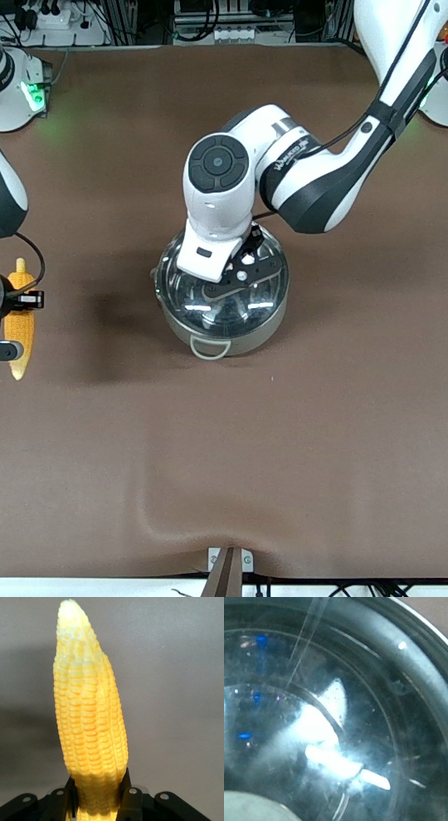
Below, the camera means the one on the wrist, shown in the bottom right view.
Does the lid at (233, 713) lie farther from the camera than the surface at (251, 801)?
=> Yep.
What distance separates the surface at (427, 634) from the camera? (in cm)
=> 18.5
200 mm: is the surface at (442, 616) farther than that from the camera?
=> Yep.
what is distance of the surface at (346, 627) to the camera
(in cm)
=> 19.0
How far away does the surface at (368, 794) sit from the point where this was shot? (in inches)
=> 9.2
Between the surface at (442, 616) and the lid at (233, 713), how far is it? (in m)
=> 0.168
